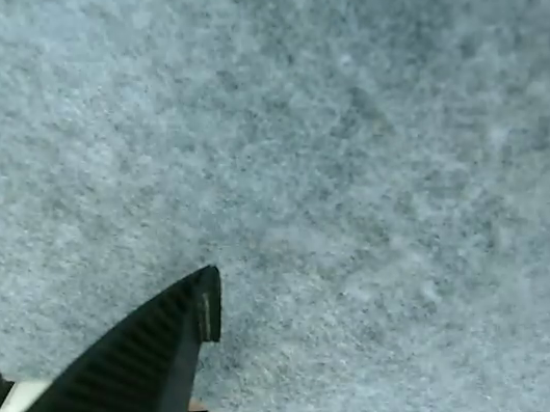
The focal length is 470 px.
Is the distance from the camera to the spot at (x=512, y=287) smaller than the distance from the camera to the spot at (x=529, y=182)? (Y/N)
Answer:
N
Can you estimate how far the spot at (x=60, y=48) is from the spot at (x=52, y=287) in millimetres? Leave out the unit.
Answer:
86
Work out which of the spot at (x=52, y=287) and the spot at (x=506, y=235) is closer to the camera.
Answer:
spot at (x=506, y=235)
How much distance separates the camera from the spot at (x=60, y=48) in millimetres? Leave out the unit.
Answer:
114
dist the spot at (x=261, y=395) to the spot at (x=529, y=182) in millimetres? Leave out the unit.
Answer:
126
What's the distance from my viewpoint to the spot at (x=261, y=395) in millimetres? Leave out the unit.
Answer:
189
